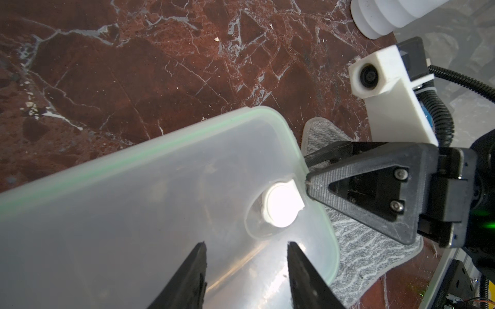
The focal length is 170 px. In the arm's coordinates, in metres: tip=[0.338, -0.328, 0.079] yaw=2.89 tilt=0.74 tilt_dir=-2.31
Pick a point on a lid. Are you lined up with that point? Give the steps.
Lid: pixel (102, 228)
Spot straight below the gripper: (212, 221)
Error right in the picture ≈ -0.090 m
Error up in the picture ≈ 0.003 m
Picture right, in the arm's axes = (cos(yaw), sin(yaw)) = (cos(2.89), sin(2.89)) = (-0.969, 0.249)
Picture up, in the arm's axes = (-sin(yaw), cos(yaw)) = (-0.249, -0.969)
Move = error right × picture right + error up × picture up = -0.090 × (-0.969, 0.249) + 0.003 × (-0.249, -0.969) = (0.086, -0.025) m
Goal = tip + move = (0.338, -0.328) + (0.086, -0.025) = (0.424, -0.353) m
Length of the move = √(0.086² + (-0.025)²) = 0.090 m
Lined up (within 0.02 m)? 0.090 ≥ 0.02, so no
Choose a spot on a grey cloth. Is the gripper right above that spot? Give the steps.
Grey cloth: pixel (372, 253)
Spot straight below the gripper: (212, 221)
Error right in the picture ≈ 0.226 m
Error up in the picture ≈ -0.056 m
Picture right, in the arm's axes = (cos(yaw), sin(yaw)) = (cos(2.89), sin(2.89)) = (-0.969, 0.249)
Picture up, in the arm's axes = (-sin(yaw), cos(yaw)) = (-0.249, -0.969)
Move = error right × picture right + error up × picture up = 0.226 × (-0.969, 0.249) + (-0.056) × (-0.249, -0.969) = (-0.205, 0.111) m
Goal = tip + move = (0.338, -0.328) + (-0.205, 0.111) = (0.133, -0.217) m
Length of the move = √((-0.205)² + 0.111²) = 0.233 m
Lined up (within 0.02 m)? 0.233 ≥ 0.02, so no
